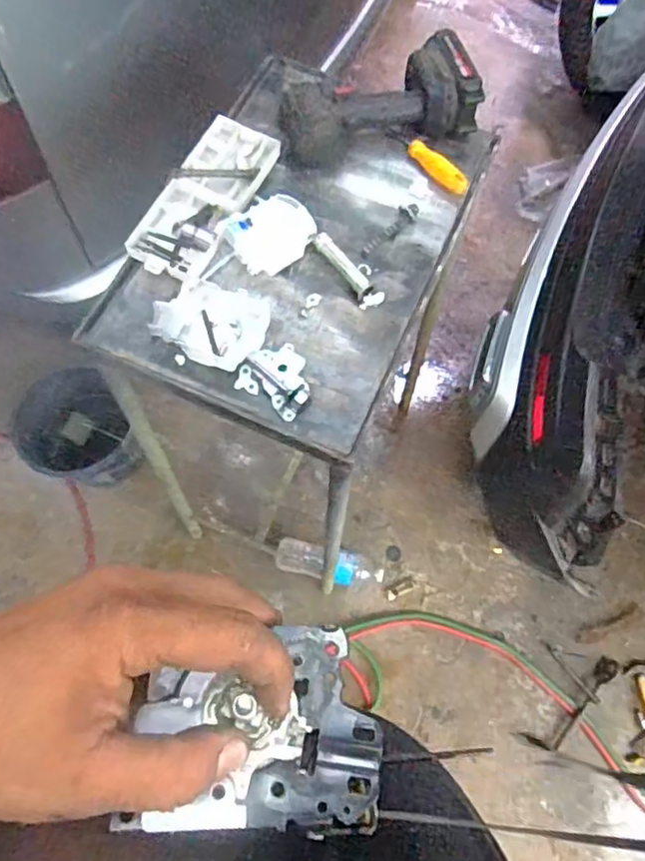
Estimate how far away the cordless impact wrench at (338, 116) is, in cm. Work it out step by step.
Edge pixels: (278, 124), (482, 79)
True size across the line of sight ≈ 25.2 cm
Size in the image = sqrt((482 - 278)^2 + (124 - 79)^2) = 209 px
Focal length ≈ 610 px
Depth = focal length * true size / size in the image = 610 * 25.2 / 209 = 73.6 cm
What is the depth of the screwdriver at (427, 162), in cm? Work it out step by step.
Edge pixels: (389, 129), (466, 192)
True size across the line of sight ≈ 12.3 cm
Size in the image = sqrt((466 - 389)^2 + (192 - 129)^2) = 99 px
Depth = focal length * true size / size in the image = 610 * 12.3 / 99 = 75.8 cm
